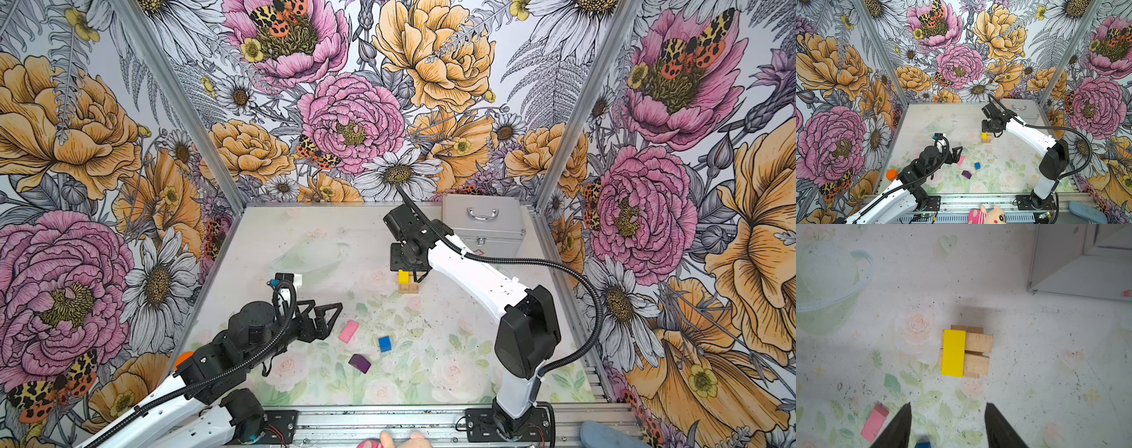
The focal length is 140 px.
fingertip-to-yellow block at pixel (953, 353) lateral offset - 0.009 metres to the right
tool tip to the yellow block at pixel (953, 353) along axis - 0.091 metres
